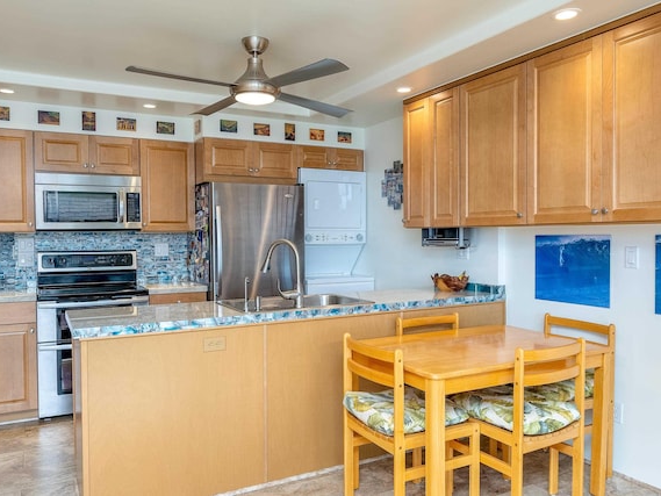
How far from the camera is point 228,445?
2.59m

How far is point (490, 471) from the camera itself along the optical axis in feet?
9.40

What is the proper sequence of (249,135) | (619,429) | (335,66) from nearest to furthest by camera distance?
(335,66) < (619,429) < (249,135)

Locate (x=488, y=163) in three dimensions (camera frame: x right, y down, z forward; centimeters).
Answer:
(92, -49, 309)

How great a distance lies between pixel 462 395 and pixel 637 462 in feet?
3.51

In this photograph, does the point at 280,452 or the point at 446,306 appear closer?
the point at 280,452

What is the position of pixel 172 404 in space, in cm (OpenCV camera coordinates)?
(-73, 73, 245)

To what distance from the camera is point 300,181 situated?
4.57m

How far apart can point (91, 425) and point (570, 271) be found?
2593 millimetres

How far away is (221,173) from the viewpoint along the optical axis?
4259 mm

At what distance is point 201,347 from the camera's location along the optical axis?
8.22 feet

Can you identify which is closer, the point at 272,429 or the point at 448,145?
the point at 272,429

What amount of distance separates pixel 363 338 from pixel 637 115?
171 centimetres

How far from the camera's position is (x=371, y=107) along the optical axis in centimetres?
402

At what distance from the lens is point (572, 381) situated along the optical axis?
265cm

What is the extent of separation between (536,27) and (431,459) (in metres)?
2.00

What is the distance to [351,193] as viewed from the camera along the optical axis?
480 cm

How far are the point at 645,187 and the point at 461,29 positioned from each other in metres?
1.20

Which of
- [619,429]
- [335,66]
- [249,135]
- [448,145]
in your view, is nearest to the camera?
[335,66]

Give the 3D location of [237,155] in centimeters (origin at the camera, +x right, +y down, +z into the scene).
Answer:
(-76, -76, 432)

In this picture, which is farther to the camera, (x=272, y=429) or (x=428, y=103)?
(x=428, y=103)

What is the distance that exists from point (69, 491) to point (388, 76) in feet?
9.71

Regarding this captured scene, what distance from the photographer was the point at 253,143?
4.39 metres
